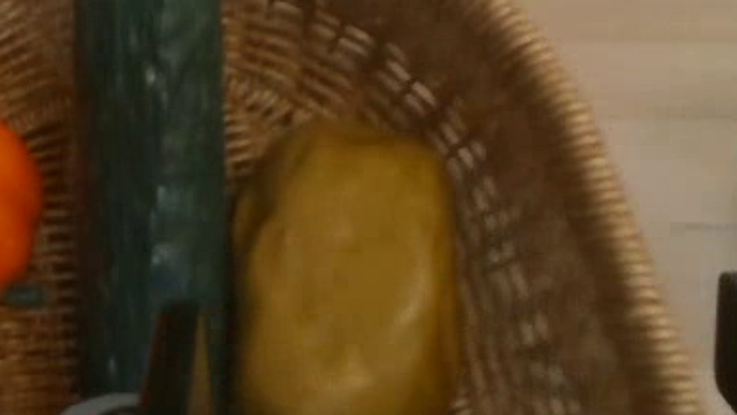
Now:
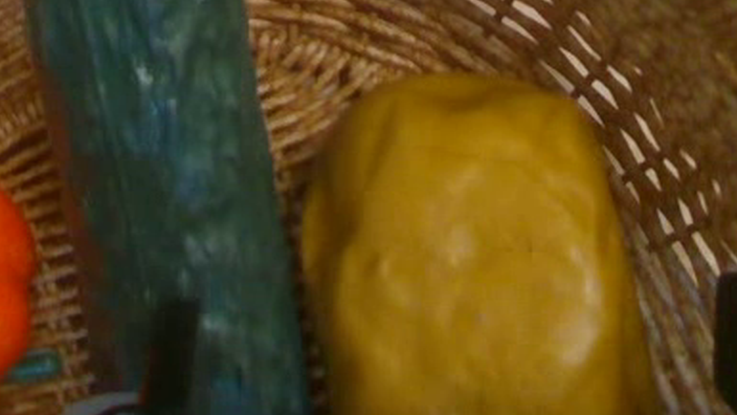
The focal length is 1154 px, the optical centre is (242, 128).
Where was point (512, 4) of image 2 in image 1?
[413, 85]
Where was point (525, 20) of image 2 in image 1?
[420, 97]
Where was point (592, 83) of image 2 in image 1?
[459, 149]
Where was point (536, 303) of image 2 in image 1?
[386, 276]
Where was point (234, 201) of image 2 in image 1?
[194, 175]
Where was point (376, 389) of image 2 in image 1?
[269, 319]
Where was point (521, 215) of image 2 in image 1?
[386, 218]
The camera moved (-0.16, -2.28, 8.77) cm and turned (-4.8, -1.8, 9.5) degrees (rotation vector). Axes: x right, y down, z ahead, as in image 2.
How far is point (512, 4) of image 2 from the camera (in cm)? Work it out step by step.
Match in image 1: (413, 85)
Lens distortion: small
Corrected for the turn = (413, 85) rotated by (4.8, 1.8, -9.5) degrees = (434, -43)
Disparity in x = 434 - 512 = -78 px
Pixels from centre = 434 - 242 = 192 px
Depth = (focal length * move right - pixels from centre * move ahead) / disparity = (1154 * (-0.16) - 192 * 8.77) / (-78) = (-184.64 - 1683.84) / (-78) = -1868.48 / (-78) = 24.0 cm
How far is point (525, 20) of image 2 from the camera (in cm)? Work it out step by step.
Match in image 1: (420, 97)
Lens distortion: small
Corrected for the turn = (420, 97) rotated by (4.8, 1.8, -9.5) degrees = (443, -33)
Disparity in x = 443 - 525 = -82 px
Pixels from centre = 443 - 242 = 201 px
Depth = (focal length * move right - pixels from centre * move ahead) / disparity = (1154 * (-0.16) - 201 * 8.77) / (-82) = (-184.64 - 1762.77) / (-82) = -1947.41 / (-82) = 23.7 cm
